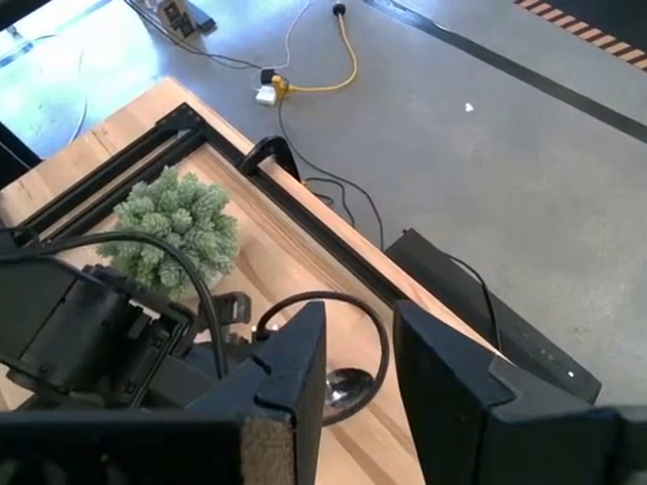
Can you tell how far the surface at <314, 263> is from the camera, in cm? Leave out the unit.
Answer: 54.9
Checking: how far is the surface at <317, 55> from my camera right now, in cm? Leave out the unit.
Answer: 202.9
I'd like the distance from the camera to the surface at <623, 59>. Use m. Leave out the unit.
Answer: 1.736
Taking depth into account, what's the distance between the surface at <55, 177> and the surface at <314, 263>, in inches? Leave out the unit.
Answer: 17.8
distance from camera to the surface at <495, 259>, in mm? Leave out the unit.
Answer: 1417
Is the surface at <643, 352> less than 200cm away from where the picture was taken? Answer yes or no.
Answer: yes
